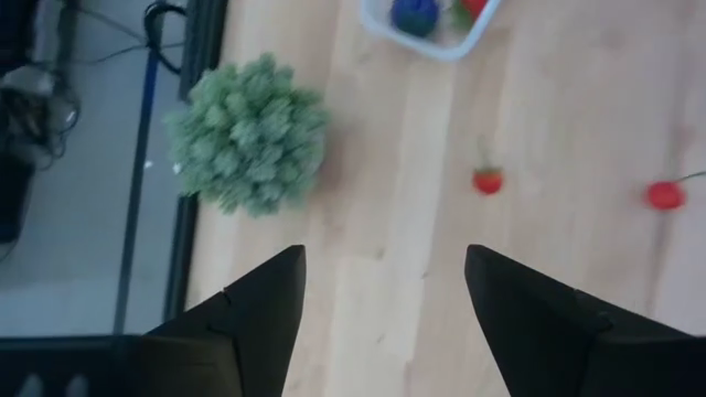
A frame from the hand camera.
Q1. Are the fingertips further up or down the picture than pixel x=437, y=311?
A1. In the picture, the fingertips appear further up.

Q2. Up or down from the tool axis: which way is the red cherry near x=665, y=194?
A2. Move the gripper down.

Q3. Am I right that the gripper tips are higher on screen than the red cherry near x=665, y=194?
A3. No.

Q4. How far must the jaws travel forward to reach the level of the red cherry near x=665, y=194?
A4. Still 0.176 m.

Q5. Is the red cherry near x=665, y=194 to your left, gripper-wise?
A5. No.

